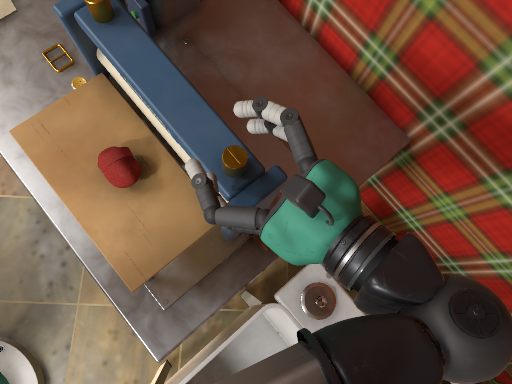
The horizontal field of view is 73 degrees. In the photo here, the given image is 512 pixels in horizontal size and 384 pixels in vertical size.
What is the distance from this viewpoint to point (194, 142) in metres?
0.415

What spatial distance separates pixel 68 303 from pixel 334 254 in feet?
4.774

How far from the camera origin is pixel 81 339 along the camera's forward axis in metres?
1.377

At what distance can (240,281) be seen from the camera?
61.5cm

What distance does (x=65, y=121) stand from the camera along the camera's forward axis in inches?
21.12

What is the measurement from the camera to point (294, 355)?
0.768ft

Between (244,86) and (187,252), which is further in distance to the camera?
(244,86)

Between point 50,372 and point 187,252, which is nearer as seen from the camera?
point 187,252

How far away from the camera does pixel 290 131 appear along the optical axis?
31.0cm

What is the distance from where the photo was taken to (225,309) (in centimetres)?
145.4

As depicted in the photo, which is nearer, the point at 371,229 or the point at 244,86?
the point at 371,229

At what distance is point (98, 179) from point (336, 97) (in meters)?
0.482

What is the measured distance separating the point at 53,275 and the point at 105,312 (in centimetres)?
26.3

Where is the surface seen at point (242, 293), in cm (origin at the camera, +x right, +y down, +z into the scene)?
(-5.6, 42.5, 145.8)

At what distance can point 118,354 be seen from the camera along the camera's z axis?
1377 mm

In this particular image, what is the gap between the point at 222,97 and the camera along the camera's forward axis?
690mm

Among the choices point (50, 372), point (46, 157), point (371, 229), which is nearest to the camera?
point (371, 229)

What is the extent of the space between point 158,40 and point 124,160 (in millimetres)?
342

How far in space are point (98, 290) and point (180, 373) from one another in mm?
807

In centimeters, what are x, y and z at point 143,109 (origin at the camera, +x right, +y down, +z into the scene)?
(-16.4, -12.0, 50.8)

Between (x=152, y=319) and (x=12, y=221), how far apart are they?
47.88 inches

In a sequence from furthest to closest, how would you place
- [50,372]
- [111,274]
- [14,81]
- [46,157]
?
1. [50,372]
2. [14,81]
3. [111,274]
4. [46,157]

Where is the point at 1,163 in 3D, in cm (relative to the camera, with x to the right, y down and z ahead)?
(-110.3, -12.3, 151.0)
